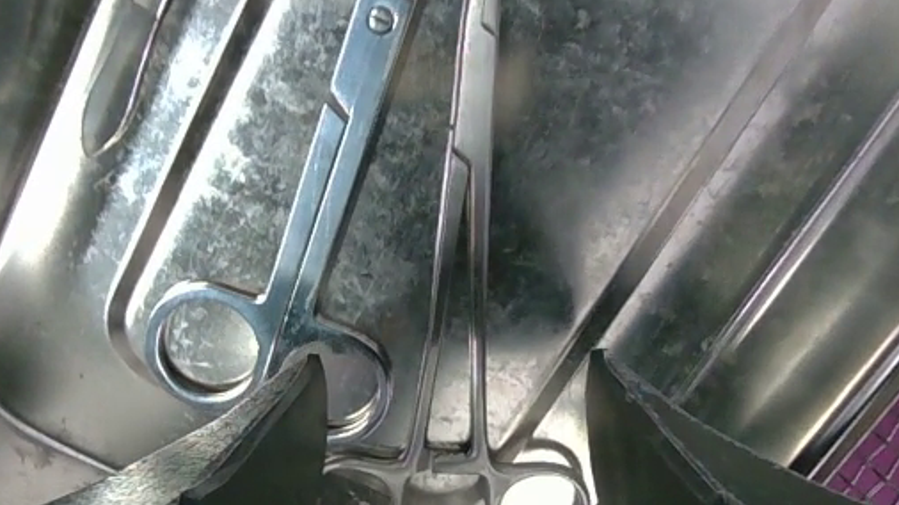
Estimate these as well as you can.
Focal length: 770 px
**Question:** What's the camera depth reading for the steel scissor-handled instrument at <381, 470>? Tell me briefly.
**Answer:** Roughly 18 cm from the viewpoint.

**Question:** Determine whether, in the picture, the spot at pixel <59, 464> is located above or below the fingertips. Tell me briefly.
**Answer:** In the picture, the spot at pixel <59, 464> is below the fingertips.

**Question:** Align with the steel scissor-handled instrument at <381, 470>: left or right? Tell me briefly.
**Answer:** I'd say left.

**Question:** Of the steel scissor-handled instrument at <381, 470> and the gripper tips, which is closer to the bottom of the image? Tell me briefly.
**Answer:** The steel scissor-handled instrument at <381, 470> is closer to the bottom edge than the gripper tips.

